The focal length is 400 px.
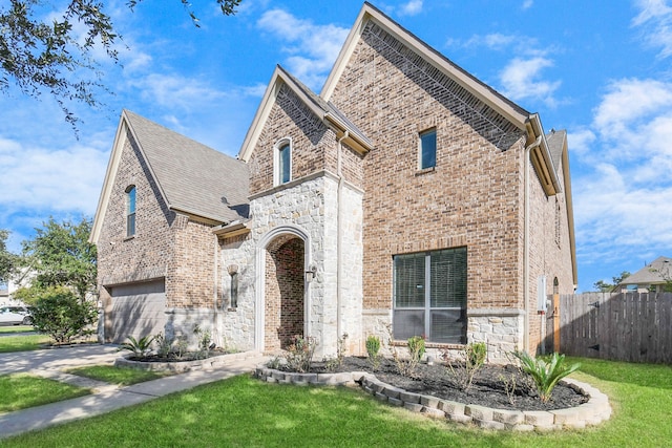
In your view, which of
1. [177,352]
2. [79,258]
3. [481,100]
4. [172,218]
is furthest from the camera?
[79,258]

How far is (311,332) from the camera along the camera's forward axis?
1013 cm

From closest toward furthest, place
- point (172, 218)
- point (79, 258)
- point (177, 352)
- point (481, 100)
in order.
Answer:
point (481, 100) → point (177, 352) → point (172, 218) → point (79, 258)

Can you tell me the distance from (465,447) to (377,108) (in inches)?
363

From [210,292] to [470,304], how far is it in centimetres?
840

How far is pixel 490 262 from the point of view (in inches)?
346

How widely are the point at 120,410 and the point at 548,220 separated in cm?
1205

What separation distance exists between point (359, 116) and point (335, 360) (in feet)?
23.5

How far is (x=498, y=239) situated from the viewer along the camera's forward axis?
28.7 feet

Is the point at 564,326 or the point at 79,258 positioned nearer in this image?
the point at 564,326

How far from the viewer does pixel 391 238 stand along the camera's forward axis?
10.6 metres

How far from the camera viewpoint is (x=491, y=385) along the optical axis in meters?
6.74

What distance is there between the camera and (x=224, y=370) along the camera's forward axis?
30.1ft

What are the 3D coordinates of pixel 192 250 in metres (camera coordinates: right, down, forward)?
(-4.70, 0.86, 12.96)

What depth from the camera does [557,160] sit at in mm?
14883

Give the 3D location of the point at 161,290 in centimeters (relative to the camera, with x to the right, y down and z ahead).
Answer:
(-605, 229, 1368)

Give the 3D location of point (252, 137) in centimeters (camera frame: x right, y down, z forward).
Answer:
(-266, -274, 1259)

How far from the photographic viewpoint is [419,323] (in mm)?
9859

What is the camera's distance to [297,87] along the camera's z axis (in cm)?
1143

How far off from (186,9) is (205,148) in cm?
1391

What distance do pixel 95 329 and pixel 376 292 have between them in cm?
1588

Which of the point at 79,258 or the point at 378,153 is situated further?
the point at 79,258
